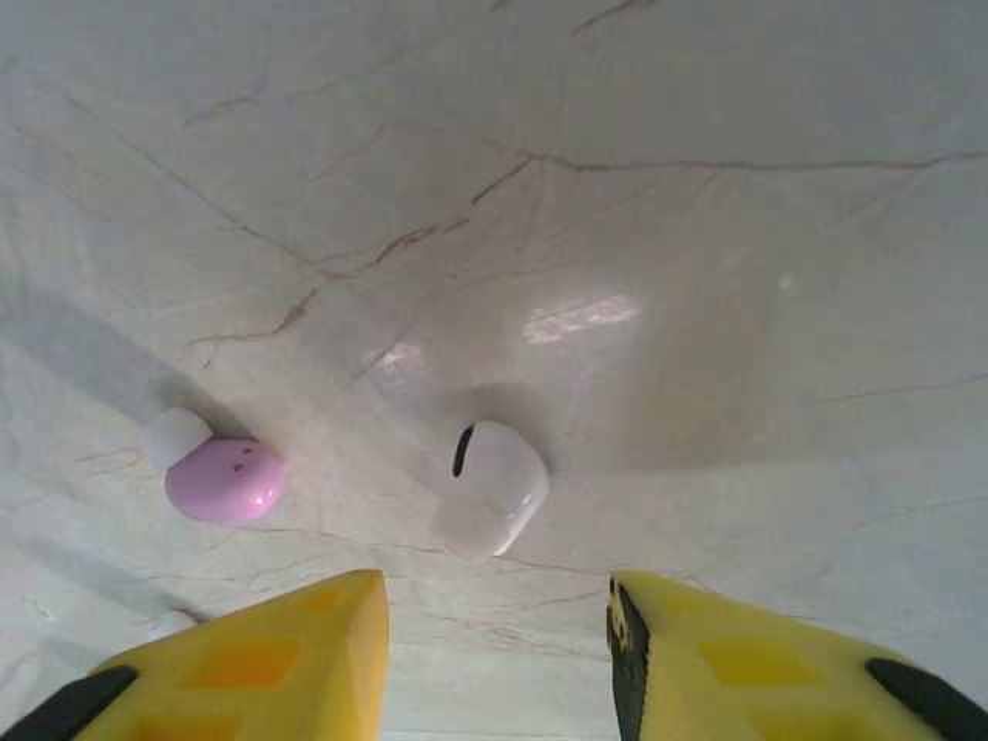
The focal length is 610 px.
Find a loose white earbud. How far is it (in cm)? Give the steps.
Position in the image: (491, 487)
Edges: (472, 558), (515, 431)
Apparent size = √((515 − 472)² + (558 − 431)²) = 134 px
Real size ≈ 2.4 cm
Distance = focal length × real size / apparent size = 610 × 2.4 / 134 = 10.9 cm
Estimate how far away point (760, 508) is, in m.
0.105
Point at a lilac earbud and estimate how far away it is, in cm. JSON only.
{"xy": [221, 477], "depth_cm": 10.9}
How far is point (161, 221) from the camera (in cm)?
9.2
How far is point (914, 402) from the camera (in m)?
0.087
